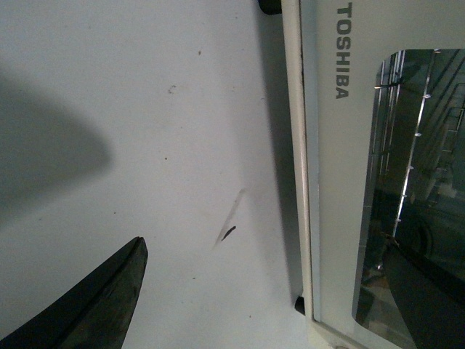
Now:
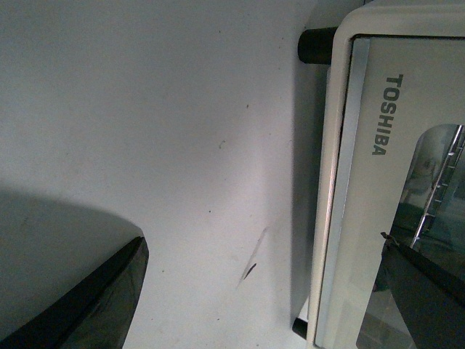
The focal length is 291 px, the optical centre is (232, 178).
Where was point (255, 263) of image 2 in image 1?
[234, 226]
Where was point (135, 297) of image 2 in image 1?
on the gripper
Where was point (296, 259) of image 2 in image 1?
[290, 231]
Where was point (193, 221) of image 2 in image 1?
[147, 166]
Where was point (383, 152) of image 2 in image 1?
[346, 94]
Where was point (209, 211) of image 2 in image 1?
[166, 159]
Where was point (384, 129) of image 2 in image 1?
[343, 67]
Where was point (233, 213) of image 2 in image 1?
[197, 166]
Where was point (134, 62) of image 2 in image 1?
out of view
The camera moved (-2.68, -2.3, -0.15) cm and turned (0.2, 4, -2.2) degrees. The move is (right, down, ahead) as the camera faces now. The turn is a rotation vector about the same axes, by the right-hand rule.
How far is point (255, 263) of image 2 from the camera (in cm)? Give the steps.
Match in image 1: (234, 226)
Lens distortion: small
Corrected for the turn = (234, 226) rotated by (-0.2, -4, 2.2) degrees = (212, 227)
Parallax in x = 212 - 255 = -43 px
Pixels from centre = 212 - 232 = -20 px
Depth = (focal length * move right - pixels from centre * move ahead) / parallax = (291 * (-2.68) - (-20) * (-0.15)) / (-43) = (-779.88 - 3) / (-43) = -782.88 / (-43) = 18.2 cm
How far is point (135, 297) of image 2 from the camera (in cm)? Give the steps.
Match in image 1: it moves with the camera, so can't triangulate
Depth by eye: about 9.1 cm
